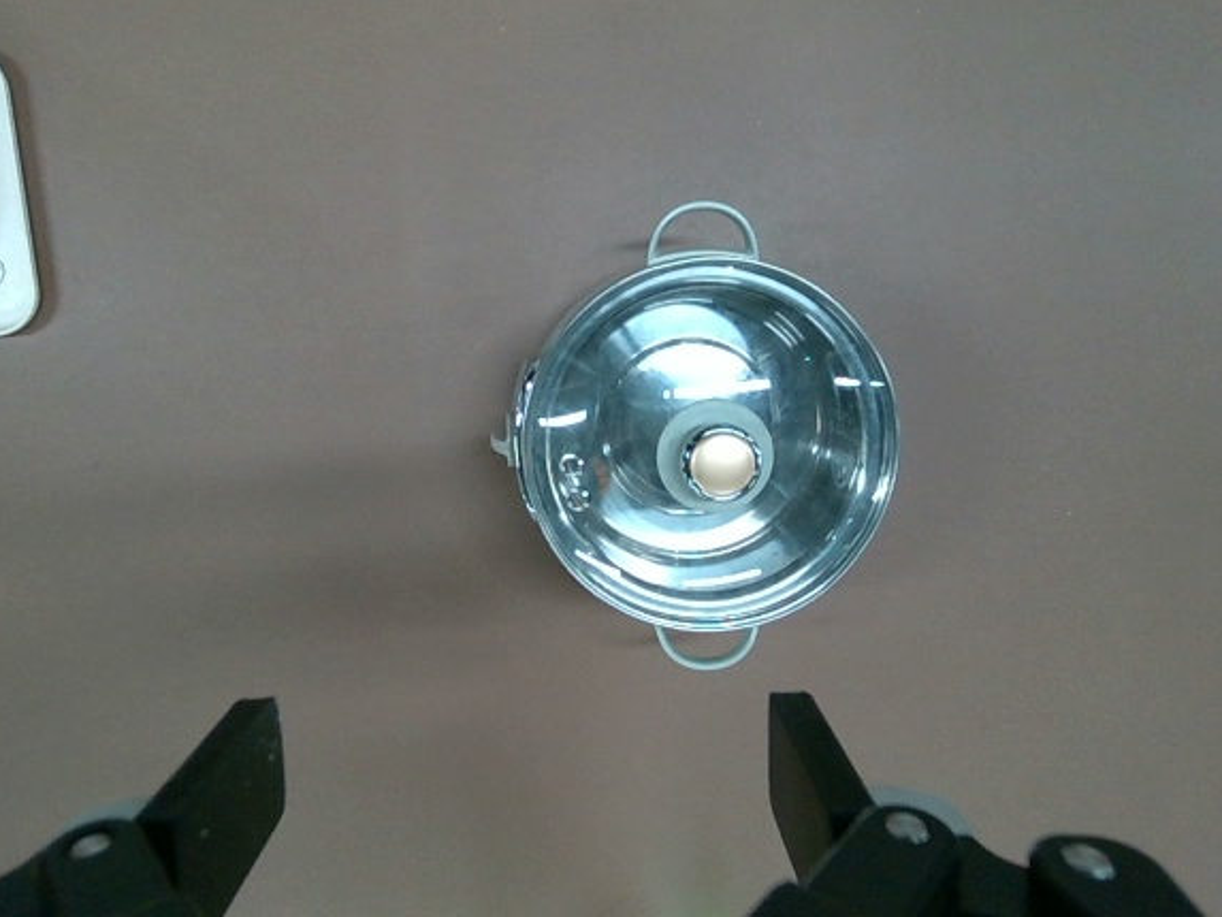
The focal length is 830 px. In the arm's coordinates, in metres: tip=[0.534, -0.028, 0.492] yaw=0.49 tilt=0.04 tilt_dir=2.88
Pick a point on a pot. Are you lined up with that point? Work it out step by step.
Pot: pixel (700, 436)
Where the gripper would land: (576, 441)
Error right in the image ≈ 0.075 m
Error up in the image ≈ 0.013 m
Image right, in the arm's axes = (cos(yaw), sin(yaw)) = (cos(0.49), sin(0.49)) = (0.882, 0.471)
Image up, in the arm's axes = (-sin(yaw), cos(yaw)) = (-0.471, 0.882)
Move = error right · image right + error up · image up = 0.075 · (0.882, 0.471) + 0.013 · (-0.471, 0.882) = (0.060, 0.047) m
New position = tip + move = (0.534, -0.028) + (0.060, 0.047) = (0.594, 0.019) m
Length of the move = √(0.060² + 0.047²) = 0.076 m
Lined up (within 0.02 m)? 0.076 ≥ 0.02, so no
